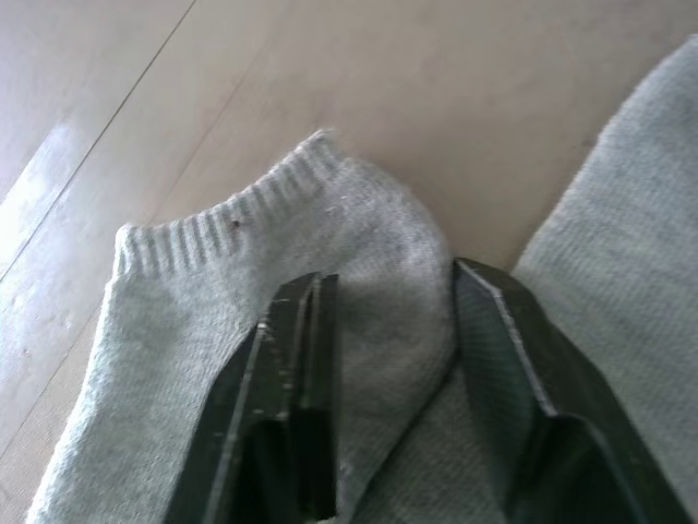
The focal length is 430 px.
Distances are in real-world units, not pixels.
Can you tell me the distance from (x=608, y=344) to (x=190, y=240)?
9.8 cm

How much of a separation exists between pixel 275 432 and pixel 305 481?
11 millimetres

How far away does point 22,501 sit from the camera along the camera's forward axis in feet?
0.398

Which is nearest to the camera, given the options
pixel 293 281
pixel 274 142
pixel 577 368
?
pixel 577 368

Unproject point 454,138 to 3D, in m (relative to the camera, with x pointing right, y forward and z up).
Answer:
(0.027, 0.111, 0.032)

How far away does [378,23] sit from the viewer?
125 millimetres

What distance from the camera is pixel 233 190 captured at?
0.130m

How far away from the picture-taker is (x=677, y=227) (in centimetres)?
8.9

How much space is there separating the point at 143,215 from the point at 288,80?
2.47 inches

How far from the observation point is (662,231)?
0.090 meters

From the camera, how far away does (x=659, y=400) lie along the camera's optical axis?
0.081 m

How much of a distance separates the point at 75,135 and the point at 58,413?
0.095 metres

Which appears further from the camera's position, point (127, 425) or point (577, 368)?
point (127, 425)

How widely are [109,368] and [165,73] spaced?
0.326 ft

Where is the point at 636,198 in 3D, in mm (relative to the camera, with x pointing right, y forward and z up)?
(62, 93, 14)

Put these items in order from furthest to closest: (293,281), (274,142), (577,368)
(274,142) > (293,281) > (577,368)

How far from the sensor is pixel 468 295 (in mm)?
84

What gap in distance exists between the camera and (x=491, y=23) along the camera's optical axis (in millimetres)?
114

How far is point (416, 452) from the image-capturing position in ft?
0.278

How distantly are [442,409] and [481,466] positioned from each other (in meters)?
0.012

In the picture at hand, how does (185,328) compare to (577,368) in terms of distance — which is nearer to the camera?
(577,368)

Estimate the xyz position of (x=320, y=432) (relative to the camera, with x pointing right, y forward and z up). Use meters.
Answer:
(-0.004, 0.061, -0.024)

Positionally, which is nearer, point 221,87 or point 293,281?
point 293,281
